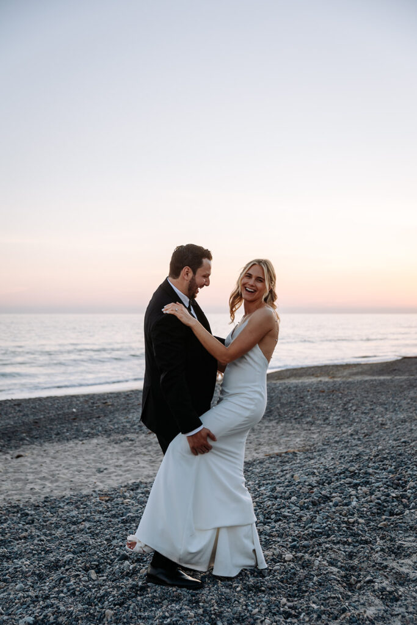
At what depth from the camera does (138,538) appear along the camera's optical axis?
11.9ft

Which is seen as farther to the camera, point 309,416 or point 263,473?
point 309,416

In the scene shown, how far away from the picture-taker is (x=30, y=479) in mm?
7770

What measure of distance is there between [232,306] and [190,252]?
1016 mm

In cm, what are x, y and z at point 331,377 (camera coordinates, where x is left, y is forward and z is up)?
(-581, 2125, -308)

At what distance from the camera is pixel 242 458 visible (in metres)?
3.93

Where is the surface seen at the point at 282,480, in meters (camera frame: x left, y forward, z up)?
(-1.07, 6.48, -2.42)

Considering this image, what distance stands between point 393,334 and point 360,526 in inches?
2644

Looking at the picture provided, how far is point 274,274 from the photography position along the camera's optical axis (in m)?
4.04

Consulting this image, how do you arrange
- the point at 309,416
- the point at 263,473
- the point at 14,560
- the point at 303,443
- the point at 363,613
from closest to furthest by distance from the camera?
the point at 363,613
the point at 14,560
the point at 263,473
the point at 303,443
the point at 309,416

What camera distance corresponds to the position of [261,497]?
591 cm

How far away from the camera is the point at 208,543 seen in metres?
3.60

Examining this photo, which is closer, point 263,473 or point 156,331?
point 156,331

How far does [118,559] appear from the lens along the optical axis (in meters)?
4.39

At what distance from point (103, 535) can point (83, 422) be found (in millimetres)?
7840

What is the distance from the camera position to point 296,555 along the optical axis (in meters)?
4.21

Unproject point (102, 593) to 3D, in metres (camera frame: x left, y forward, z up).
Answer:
(0.87, 3.71, -2.32)

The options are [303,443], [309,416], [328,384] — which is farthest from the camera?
[328,384]

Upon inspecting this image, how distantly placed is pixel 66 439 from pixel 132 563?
7.21 meters

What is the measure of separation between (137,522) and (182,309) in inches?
137

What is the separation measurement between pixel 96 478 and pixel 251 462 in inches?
106

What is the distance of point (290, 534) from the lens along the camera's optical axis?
15.3ft

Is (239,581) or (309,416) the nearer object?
(239,581)
